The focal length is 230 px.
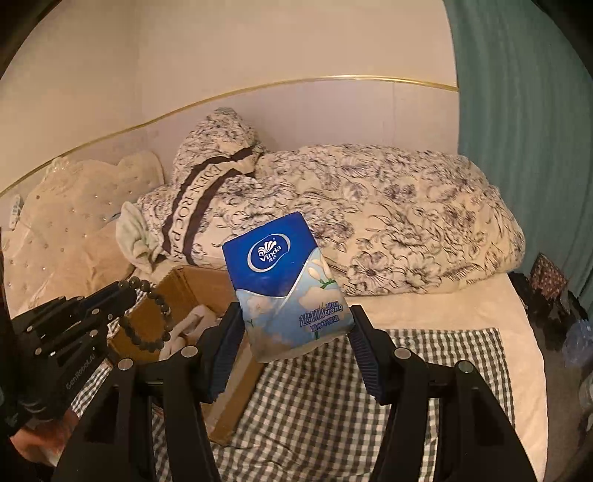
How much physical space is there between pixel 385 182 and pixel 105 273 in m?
0.961

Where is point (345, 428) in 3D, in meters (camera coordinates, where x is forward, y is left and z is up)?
(0.278, -0.078, -0.287)

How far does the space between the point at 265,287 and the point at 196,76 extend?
60.85 inches

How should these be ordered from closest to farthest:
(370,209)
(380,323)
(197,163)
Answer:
(380,323) → (370,209) → (197,163)

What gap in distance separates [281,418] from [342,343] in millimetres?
191

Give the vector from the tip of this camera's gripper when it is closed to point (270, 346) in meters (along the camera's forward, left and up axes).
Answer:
(-0.029, 0.013, -0.009)

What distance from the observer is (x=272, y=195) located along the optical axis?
57.4cm

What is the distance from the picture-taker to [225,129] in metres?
0.819

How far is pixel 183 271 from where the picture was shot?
0.451 meters

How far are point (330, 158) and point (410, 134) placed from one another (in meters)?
0.562

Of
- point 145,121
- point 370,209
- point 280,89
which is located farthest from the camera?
point 145,121

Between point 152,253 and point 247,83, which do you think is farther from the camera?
point 247,83

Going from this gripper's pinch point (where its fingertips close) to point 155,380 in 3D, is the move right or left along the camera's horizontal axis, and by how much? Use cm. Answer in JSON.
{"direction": "left", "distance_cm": 5.0}

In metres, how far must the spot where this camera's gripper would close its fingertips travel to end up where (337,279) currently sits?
0.378

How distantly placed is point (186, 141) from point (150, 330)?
77.0cm

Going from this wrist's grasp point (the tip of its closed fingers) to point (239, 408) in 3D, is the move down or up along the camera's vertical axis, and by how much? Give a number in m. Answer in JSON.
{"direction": "down", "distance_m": 0.206}

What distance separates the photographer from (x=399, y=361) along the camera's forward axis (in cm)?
6.8

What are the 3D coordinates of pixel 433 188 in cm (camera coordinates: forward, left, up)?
(54.4, -38.6, 17.0)

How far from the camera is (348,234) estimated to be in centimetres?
51.4

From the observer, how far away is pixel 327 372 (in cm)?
37.4

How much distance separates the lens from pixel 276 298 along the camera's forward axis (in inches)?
4.28

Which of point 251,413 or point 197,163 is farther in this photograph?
point 197,163

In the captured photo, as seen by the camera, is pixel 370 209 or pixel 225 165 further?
pixel 225 165

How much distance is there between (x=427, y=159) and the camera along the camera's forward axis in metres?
0.618

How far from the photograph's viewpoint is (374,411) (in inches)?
11.54

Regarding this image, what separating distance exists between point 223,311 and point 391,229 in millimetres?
433

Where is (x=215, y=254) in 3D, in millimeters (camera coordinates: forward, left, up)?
(540, 199, -13)
